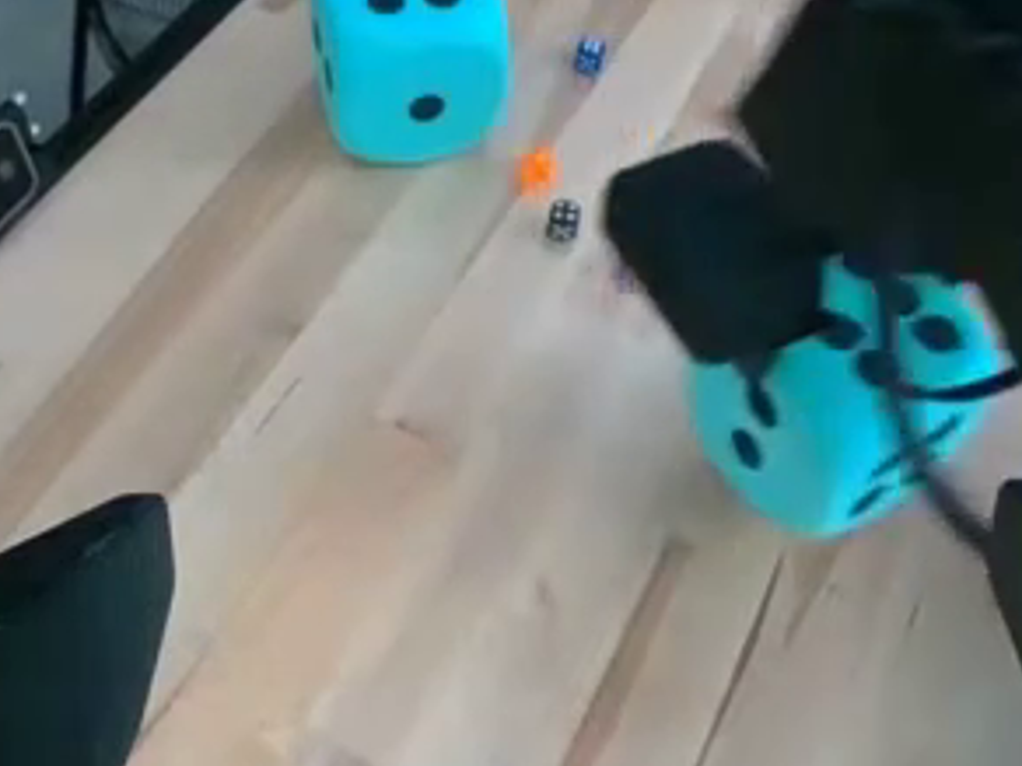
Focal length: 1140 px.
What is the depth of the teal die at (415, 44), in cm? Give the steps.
Physical span ≈ 8.6 cm
Endpoints: (315, 50), (507, 39)
Span in the image = √((507 − 315)² + (50 − 39)²) = 192 px
Distance from the camera = focal length × physical span / span in the image = 1140 × 8.6 / 192 = 51.1 cm
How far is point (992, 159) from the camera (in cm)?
21.1
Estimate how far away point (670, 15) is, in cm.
63.4
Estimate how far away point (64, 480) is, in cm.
44.7
